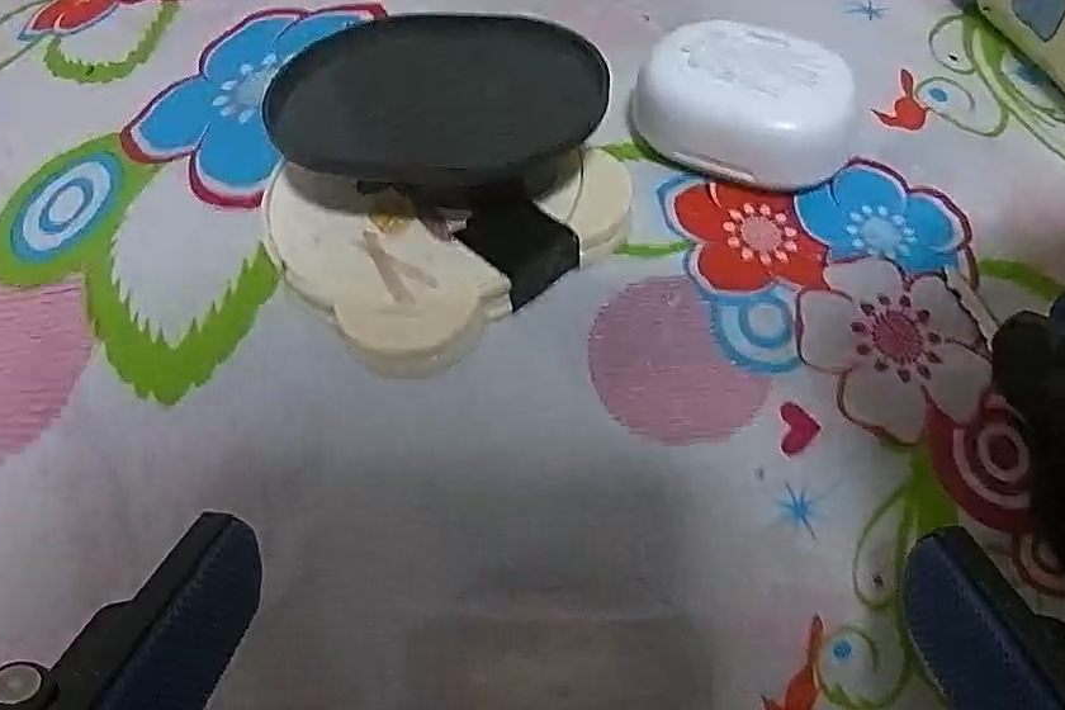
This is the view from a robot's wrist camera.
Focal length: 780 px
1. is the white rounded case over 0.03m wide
yes
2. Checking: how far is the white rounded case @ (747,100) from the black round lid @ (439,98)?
around 0.06m
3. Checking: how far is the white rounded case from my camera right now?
around 0.16m
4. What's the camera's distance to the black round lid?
around 0.15m
